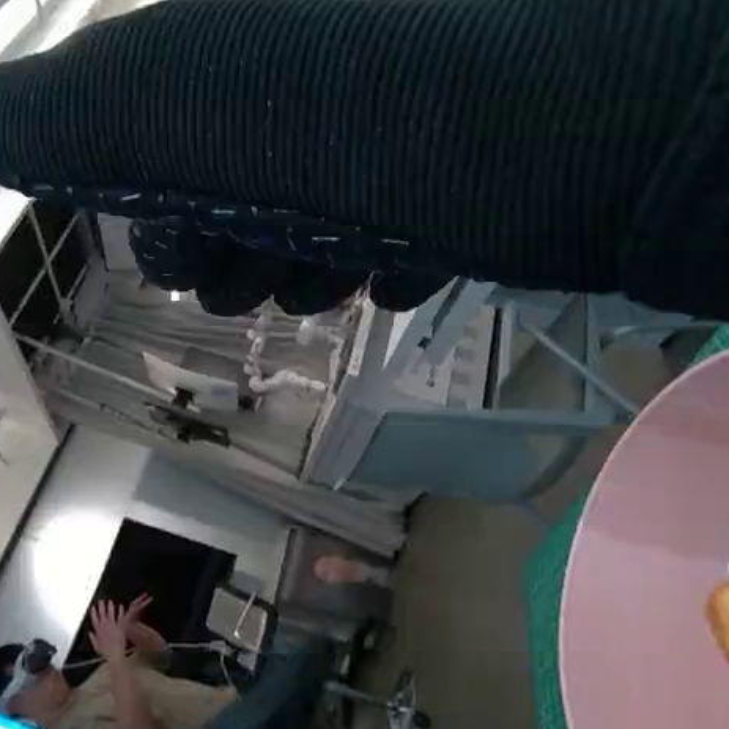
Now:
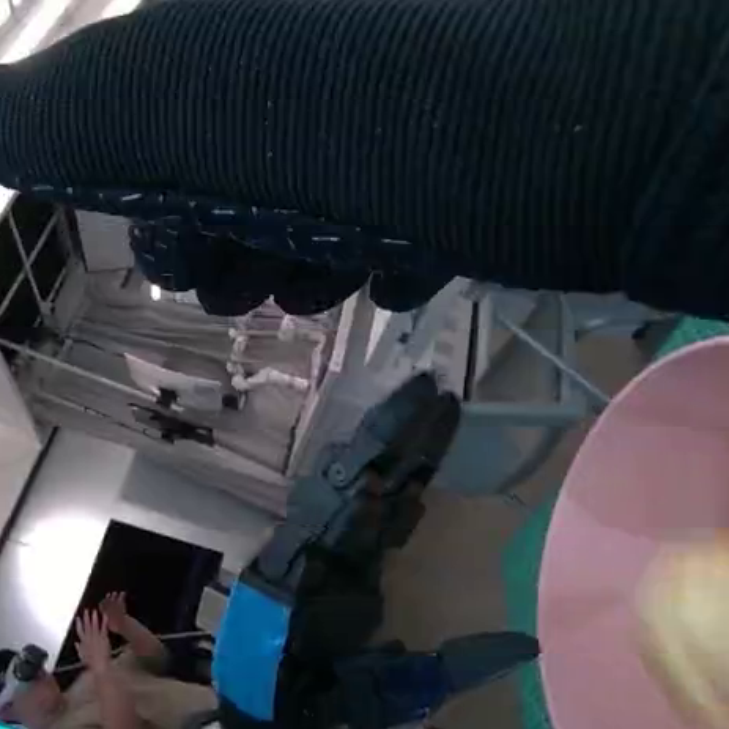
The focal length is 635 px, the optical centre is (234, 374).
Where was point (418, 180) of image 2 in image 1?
on the gripper
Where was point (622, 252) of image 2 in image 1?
on the gripper
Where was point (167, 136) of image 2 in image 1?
moved
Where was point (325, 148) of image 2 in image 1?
moved
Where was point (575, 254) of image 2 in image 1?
on the gripper
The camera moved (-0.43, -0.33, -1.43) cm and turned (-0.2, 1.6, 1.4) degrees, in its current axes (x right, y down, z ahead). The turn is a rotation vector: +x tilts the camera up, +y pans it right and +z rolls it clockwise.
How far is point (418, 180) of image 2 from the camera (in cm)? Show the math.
Match in image 1: it moves with the camera, so can't triangulate
Depth ≈ 8.0 cm
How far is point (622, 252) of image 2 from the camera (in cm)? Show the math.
Match in image 1: it moves with the camera, so can't triangulate
Depth ≈ 7.8 cm
